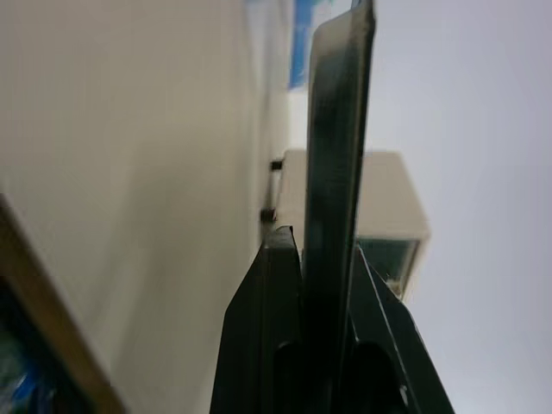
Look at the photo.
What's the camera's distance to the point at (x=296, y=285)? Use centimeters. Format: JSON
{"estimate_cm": 7}

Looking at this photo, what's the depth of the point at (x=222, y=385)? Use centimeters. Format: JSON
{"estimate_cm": 6}

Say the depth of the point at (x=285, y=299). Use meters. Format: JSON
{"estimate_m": 0.06}

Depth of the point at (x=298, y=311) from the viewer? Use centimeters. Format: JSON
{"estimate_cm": 6}

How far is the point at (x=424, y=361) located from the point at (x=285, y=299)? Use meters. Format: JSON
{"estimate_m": 0.03}

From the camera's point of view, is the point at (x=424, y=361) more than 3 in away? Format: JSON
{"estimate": false}

